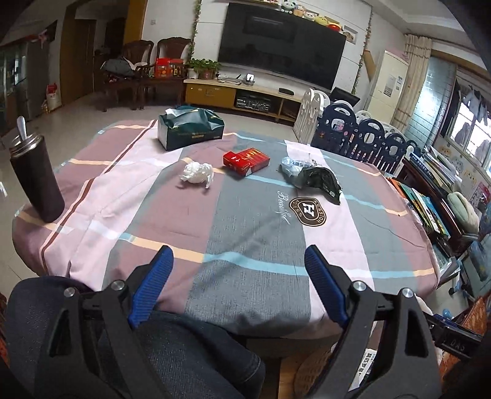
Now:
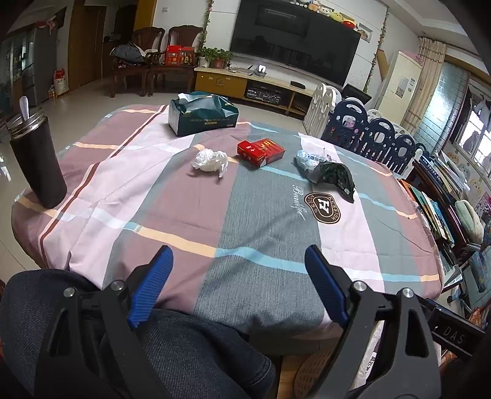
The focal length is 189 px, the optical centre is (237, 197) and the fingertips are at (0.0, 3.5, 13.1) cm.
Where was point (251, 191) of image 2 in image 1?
[236, 199]
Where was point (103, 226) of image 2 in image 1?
[99, 237]
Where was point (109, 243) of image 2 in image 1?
[105, 252]
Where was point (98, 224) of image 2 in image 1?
[95, 235]
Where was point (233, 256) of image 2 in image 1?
[219, 260]
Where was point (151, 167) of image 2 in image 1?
[142, 181]
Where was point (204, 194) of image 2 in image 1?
[192, 205]
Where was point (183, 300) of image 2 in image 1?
[175, 302]
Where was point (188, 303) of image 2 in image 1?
[179, 304]
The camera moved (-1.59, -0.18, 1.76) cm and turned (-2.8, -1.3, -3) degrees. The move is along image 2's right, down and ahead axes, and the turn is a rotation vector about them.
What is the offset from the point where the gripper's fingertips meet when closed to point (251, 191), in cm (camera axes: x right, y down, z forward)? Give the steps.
Same point in image 1: (236, 199)
Lens distortion: too large to triangulate
Depth ≈ 31.4 cm
Right of the camera = (x - centre x) · depth / focal length = (251 - 237) · 31.4 / 189 = 2.3 cm
Down from the camera = (y - centre y) · depth / focal length = (191 - 197) · 31.4 / 189 = -1.0 cm
From the fingertips = (right, down, depth) - fingertips = (2.3, -1.0, 31.4) - (0.0, 3.5, 13.1) = (2.3, -4.5, 18.3) cm
Between the fingers? no
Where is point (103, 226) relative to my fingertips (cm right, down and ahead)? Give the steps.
Same point in image 1: (99, 237)
Lens distortion: too large to triangulate
Depth ≈ 19.8 cm
Right of the camera ≈ -17.5 cm
Down from the camera ≈ 3.8 cm
From the fingertips = (right, down, depth) - fingertips = (-17.5, 3.8, 19.8) - (0.0, 3.5, 13.1) = (-17.5, 0.3, 6.7) cm
Between the fingers? no
